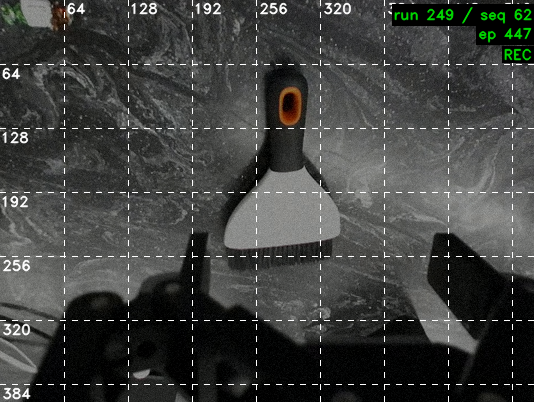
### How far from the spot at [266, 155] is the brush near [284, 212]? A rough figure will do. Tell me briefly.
Approximately 74 millimeters.

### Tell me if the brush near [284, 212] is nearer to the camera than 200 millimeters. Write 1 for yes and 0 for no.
0

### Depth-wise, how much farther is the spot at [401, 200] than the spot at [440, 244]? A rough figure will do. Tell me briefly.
Estimated 386 millimeters.

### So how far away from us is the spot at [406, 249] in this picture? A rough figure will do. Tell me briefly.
It's roughly 624 millimeters from the lens.

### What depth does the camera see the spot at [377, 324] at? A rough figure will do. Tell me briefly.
791 millimeters.

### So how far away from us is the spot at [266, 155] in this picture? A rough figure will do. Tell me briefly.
I'd say 454 millimeters.

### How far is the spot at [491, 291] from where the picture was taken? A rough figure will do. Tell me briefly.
It's about 129 millimeters away.

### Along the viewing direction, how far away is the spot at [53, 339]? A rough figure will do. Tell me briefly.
Depth: 90 millimeters.

